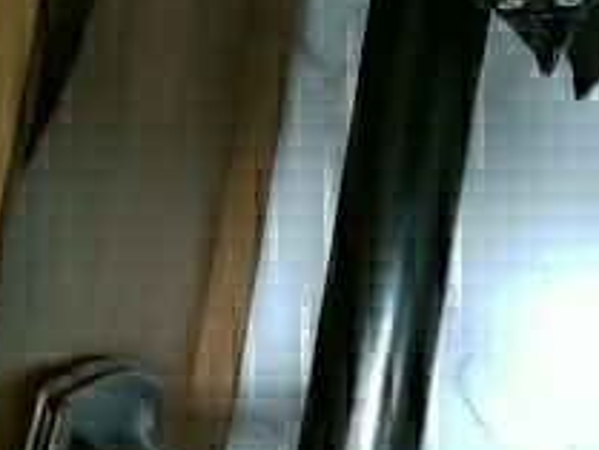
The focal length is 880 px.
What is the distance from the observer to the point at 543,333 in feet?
0.711

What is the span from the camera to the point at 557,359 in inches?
8.48

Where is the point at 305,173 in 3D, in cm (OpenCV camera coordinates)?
(0.2, -1.4, 23.3)

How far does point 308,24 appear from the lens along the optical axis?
0.237m

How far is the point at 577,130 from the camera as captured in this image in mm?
220

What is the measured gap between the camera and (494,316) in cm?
22.0

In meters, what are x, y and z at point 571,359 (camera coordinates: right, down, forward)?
(0.068, 0.034, 0.215)

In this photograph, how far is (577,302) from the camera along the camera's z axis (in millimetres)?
216

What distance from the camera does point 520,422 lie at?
21.6 centimetres

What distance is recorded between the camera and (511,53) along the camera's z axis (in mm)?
225

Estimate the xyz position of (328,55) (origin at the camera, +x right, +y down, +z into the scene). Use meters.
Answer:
(0.008, -0.045, 0.235)

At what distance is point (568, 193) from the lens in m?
0.219

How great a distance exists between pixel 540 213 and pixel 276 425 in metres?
0.087
